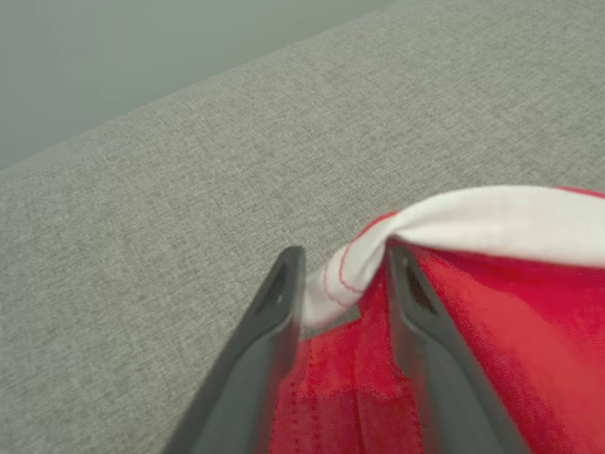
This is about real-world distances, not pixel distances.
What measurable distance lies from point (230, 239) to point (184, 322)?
3.2 cm

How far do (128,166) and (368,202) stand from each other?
4.00 inches

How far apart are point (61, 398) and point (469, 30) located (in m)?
0.234

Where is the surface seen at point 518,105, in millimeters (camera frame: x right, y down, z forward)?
(94, -53, 166)

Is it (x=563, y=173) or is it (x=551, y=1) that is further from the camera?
(x=551, y=1)

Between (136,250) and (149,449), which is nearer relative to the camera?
(149,449)

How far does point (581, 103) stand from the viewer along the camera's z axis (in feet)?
0.537

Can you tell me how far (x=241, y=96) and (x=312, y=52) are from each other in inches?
1.79

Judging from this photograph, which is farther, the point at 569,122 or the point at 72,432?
the point at 569,122

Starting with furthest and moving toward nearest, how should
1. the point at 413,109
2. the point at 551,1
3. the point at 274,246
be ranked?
the point at 551,1
the point at 413,109
the point at 274,246

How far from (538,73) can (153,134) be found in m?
0.178

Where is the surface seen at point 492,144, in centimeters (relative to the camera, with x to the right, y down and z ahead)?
(7.6, -3.3, 15.4)

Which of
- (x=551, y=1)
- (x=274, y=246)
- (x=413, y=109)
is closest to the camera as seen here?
(x=274, y=246)

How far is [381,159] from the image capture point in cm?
15.4

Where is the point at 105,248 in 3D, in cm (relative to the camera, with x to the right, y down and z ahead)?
(-7.0, 0.8, 14.6)

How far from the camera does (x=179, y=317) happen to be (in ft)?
0.412

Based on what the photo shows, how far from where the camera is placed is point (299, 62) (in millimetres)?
198

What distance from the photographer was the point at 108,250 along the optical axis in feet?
0.477

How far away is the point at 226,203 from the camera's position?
0.491ft

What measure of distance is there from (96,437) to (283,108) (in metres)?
0.139

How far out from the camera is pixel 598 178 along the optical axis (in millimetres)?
141

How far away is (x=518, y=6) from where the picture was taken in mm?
210

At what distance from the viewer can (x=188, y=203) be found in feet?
0.500
